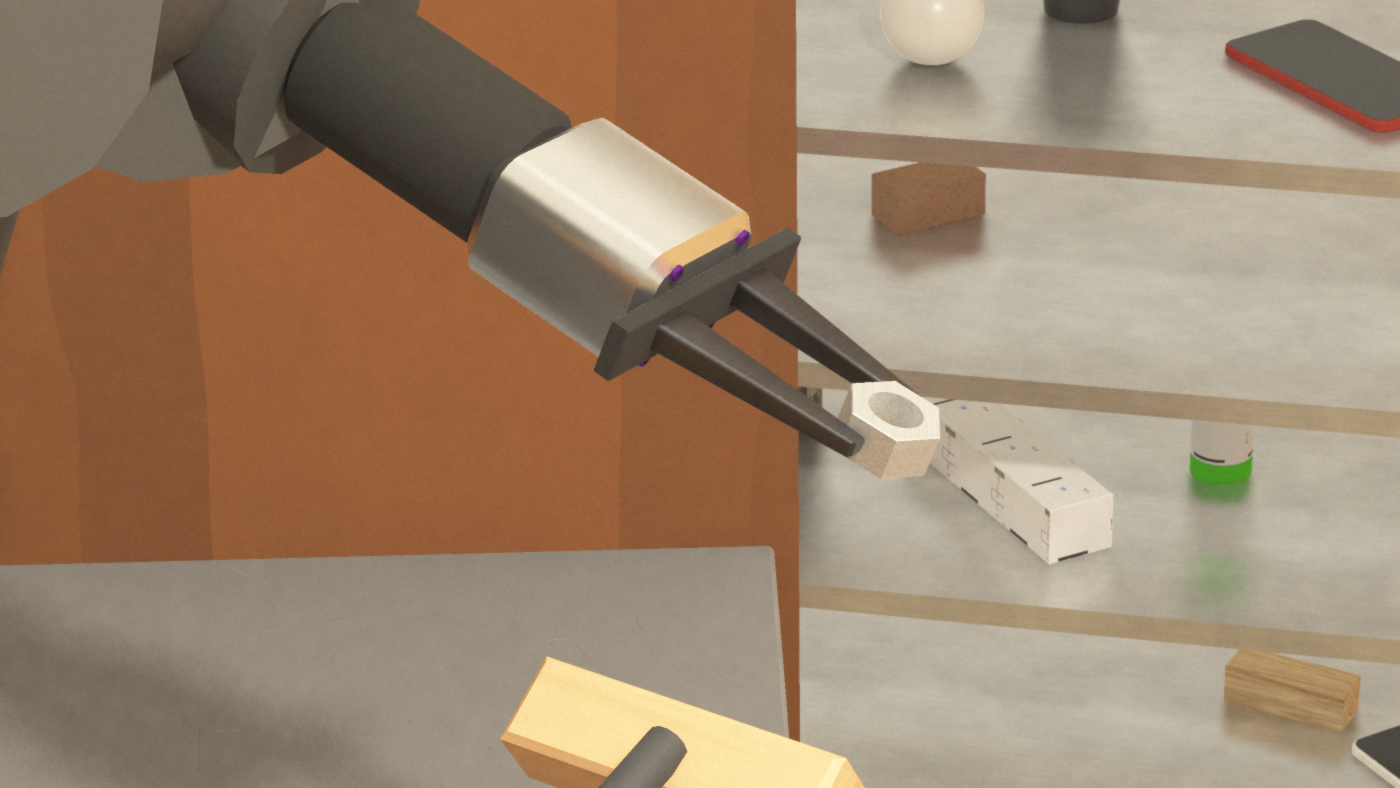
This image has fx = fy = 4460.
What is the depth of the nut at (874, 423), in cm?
122.4
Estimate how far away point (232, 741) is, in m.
1.66
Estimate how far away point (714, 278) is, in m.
1.25
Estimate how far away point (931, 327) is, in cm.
290.4
